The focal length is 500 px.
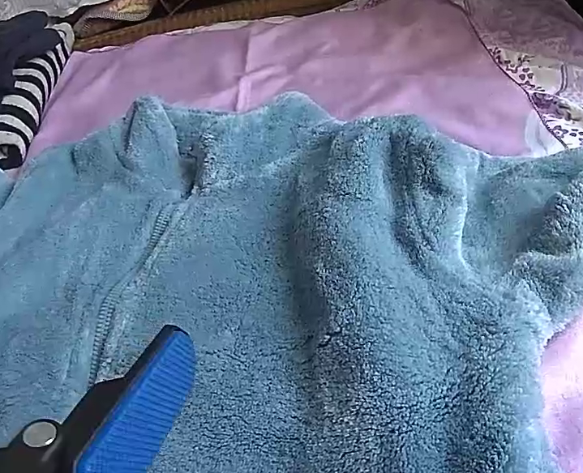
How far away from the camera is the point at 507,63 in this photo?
0.408 m

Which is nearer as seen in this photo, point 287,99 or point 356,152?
point 356,152

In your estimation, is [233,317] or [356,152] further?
[356,152]

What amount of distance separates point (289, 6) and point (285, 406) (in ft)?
2.197

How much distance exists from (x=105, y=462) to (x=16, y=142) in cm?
42.4

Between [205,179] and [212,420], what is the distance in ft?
0.551

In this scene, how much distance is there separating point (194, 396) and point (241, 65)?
375mm

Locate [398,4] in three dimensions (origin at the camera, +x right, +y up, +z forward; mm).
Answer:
(117, 269, 525)

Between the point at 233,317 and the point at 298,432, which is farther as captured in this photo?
the point at 233,317

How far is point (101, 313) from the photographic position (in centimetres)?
21.3

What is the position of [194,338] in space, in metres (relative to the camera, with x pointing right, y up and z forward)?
(-0.039, -0.040, 0.194)

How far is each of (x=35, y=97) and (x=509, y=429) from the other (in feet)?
1.685

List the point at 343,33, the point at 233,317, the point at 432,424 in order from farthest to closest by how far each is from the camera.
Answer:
the point at 343,33
the point at 233,317
the point at 432,424

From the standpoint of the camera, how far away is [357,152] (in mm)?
249

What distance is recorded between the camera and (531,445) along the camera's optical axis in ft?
0.393

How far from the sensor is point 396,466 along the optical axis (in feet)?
0.423

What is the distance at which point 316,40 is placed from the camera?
0.491 metres

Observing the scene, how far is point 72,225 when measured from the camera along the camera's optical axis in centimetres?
26.5

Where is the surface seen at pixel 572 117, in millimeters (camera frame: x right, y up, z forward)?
(207, 88, 322)

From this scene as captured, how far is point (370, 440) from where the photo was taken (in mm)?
138

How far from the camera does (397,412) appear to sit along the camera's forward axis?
141mm

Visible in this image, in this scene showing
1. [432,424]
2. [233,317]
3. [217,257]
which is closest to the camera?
[432,424]

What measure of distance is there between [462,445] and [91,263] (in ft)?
0.646
